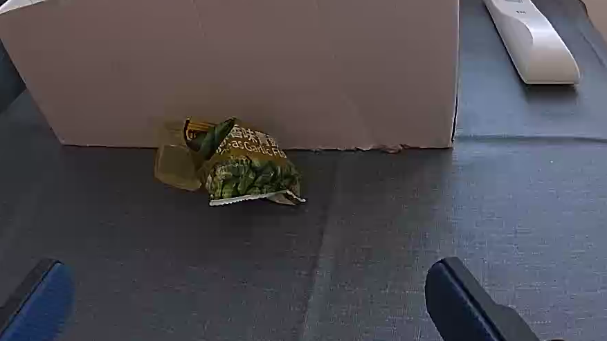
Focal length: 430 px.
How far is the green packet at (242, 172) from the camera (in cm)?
21.5
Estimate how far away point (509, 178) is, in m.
0.195
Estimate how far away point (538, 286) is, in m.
0.148
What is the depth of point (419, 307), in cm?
16.1
